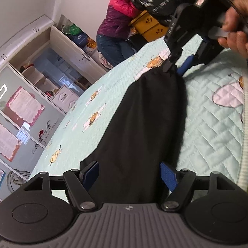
<question>I'd like to know which is nearer the camera: the surface at (x=153, y=160) or the surface at (x=101, y=52).
Options: the surface at (x=153, y=160) | the surface at (x=101, y=52)</question>
<answer>the surface at (x=153, y=160)</answer>
<question>Please determine whether the bed @ (x=217, y=122) is closer to the camera than the surface at (x=194, y=42).
Options: No | Yes</question>
<answer>Yes</answer>
<question>I'm trying to tell which is farther from the camera, the surface at (x=55, y=126) or the surface at (x=120, y=115).
Options: the surface at (x=55, y=126) | the surface at (x=120, y=115)</question>
<answer>the surface at (x=55, y=126)</answer>
<question>For the surface at (x=103, y=58) and the white wardrobe @ (x=42, y=80), whose distance to the camera is larger?
Options: the white wardrobe @ (x=42, y=80) | the surface at (x=103, y=58)</question>
<answer>the white wardrobe @ (x=42, y=80)</answer>
<question>How much is the distance from the bed @ (x=217, y=122) to the white wardrobe @ (x=42, y=80)?
Options: 3.1 m | 5.3 m</question>
<answer>3.1 m</answer>
<question>What's the camera depth reading for the surface at (x=17, y=166)?
Options: 0.9 m | 0.4 m | 4.0 m | 1.9 m</question>
<answer>1.9 m</answer>
